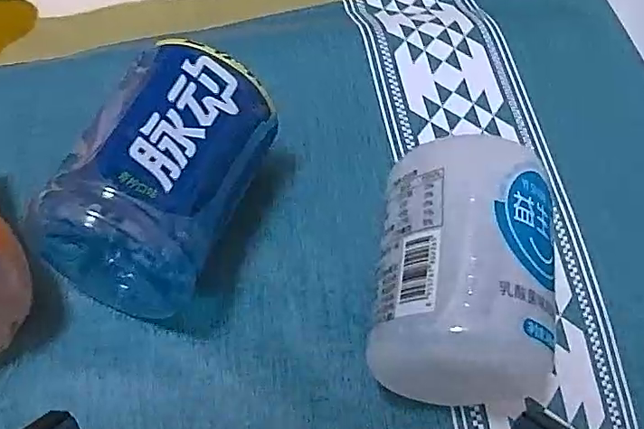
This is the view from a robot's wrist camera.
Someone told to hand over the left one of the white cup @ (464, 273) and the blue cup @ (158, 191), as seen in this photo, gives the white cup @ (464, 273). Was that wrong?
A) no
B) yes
B) yes
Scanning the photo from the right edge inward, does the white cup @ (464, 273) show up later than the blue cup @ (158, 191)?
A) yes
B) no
B) no
